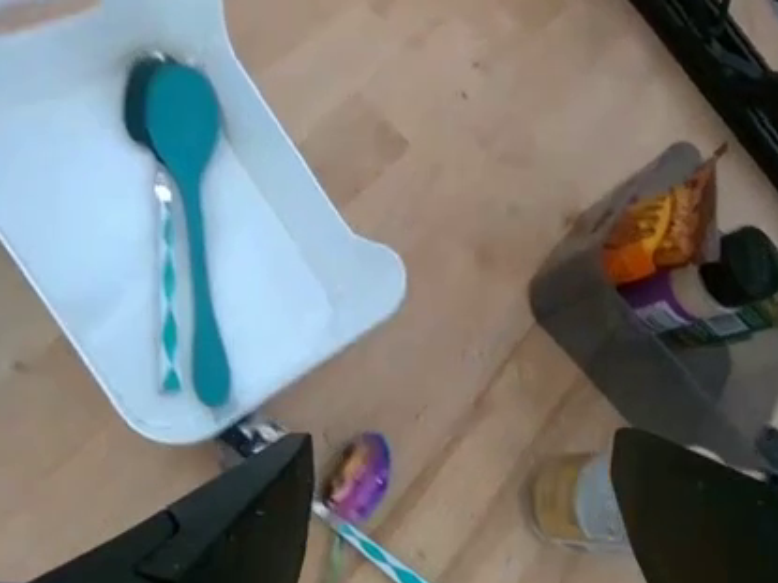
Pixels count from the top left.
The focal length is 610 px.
Operator: In pixel coordinates where y counts downward from the top row, which of the purple-bowled spoon at <362, 475> or the teal spoon at <186, 128> has the smaller y value?
Robot: the teal spoon
Operator: From which side of the photo should a sideways-moving cover start so that the purple-bowled spoon at <362, 475> stays visible longer than the teal spoon at <186, 128>, right or left?
Robot: left
Operator: Which has less clearance from the photo's bottom edge, the teal spoon at <186, 128> or the purple-bowled spoon at <362, 475>?
Robot: the purple-bowled spoon
Operator: Is it true or false that the purple-bowled spoon at <362, 475> lies on the side of the teal spoon at <186, 128> opposite the left?
Robot: true
